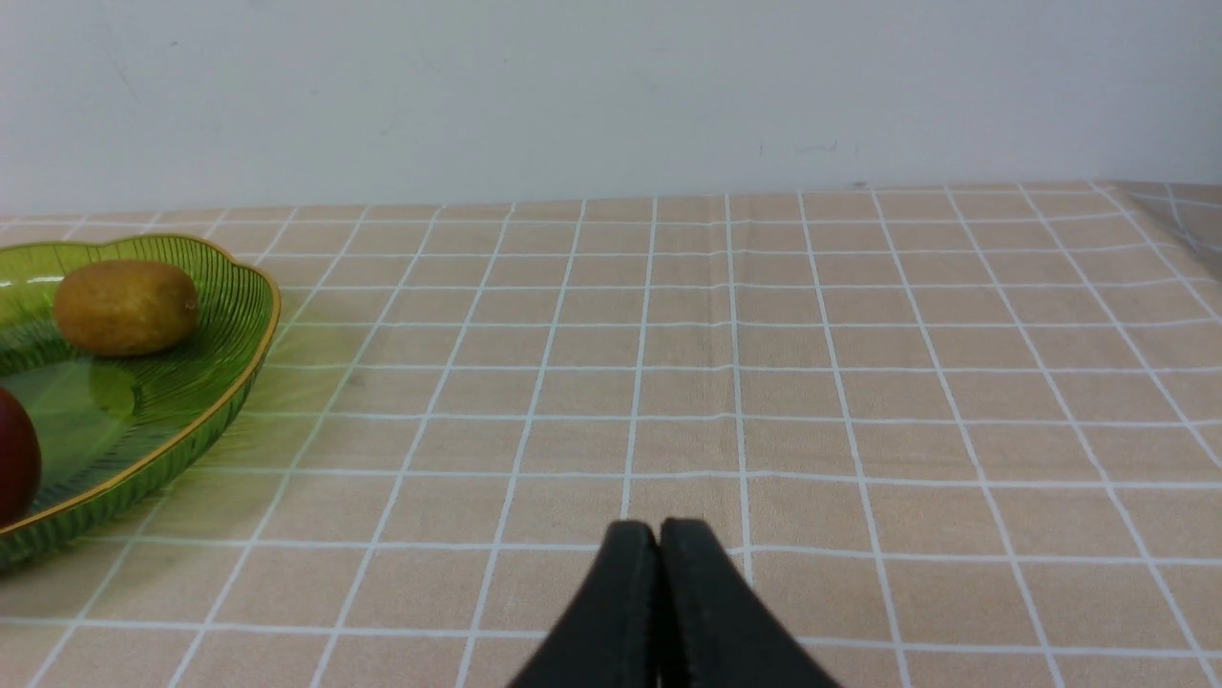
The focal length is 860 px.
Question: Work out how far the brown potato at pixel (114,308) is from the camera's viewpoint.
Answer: roughly 41.9 cm

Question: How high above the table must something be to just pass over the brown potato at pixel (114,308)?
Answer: roughly 4.3 cm

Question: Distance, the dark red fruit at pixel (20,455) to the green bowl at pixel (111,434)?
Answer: roughly 6.0 cm

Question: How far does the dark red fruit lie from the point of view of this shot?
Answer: roughly 33.1 cm

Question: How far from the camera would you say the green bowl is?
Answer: roughly 39.2 cm

